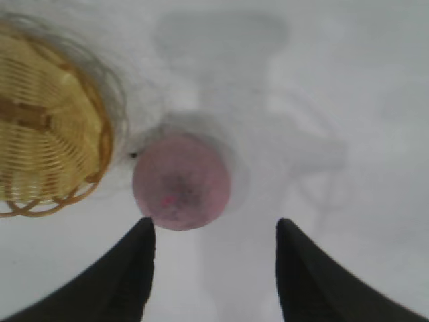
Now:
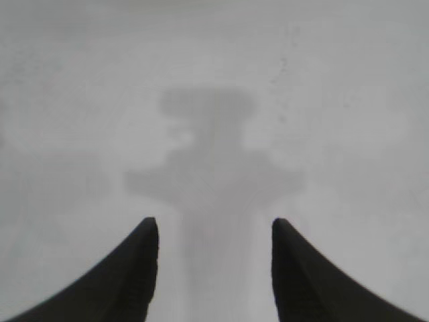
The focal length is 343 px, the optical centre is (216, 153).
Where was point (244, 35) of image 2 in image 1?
out of view
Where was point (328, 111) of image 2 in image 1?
out of view
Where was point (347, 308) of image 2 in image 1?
on the gripper
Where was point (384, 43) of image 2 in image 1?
out of view
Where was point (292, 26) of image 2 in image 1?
out of view
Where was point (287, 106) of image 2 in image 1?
out of view
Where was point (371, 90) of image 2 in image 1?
out of view
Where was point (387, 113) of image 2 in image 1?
out of view
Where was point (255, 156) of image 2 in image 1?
out of view
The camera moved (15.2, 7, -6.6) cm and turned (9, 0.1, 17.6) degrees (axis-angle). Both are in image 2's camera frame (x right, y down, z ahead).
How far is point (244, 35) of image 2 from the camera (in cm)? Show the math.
Same point in image 1: out of view, so can't triangulate
Depth ≈ 31.4 cm
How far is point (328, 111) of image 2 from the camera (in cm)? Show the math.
Same point in image 1: out of view, so can't triangulate
Depth ≈ 32.4 cm
